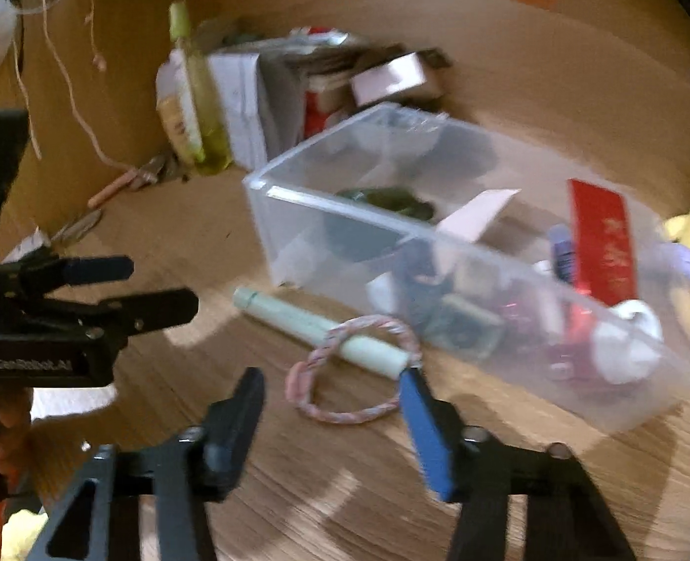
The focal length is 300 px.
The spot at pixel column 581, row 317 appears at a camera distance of 3.5 inches.
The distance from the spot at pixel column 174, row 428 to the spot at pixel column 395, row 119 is 10.8 inches.
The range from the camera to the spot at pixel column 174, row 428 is 5.0 inches.
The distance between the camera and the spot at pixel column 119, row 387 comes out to 5.6 inches.
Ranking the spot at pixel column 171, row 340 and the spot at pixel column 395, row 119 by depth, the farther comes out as the spot at pixel column 395, row 119.
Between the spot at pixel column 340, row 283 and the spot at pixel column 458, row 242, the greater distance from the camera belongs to the spot at pixel column 340, row 283.
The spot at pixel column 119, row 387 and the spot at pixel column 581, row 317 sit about 9.5 inches from each other.
